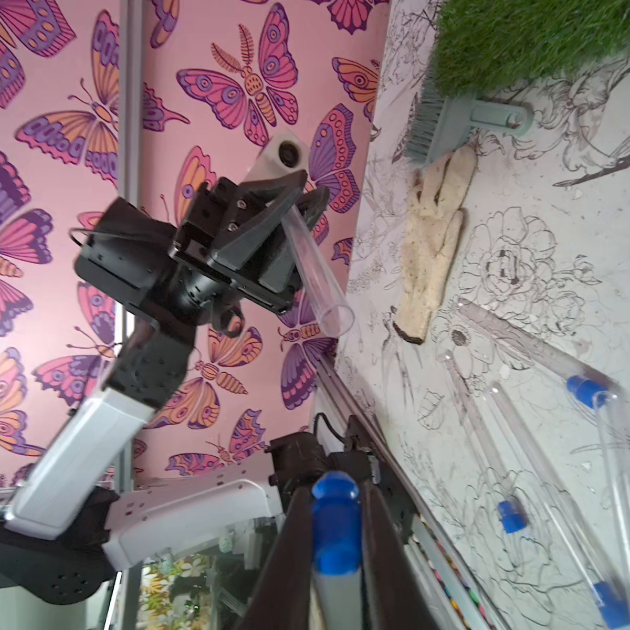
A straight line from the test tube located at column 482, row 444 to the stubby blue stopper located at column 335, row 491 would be 288 millimeters long.
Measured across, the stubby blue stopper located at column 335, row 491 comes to 11 millimeters.
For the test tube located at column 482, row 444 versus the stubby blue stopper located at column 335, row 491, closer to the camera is the stubby blue stopper.
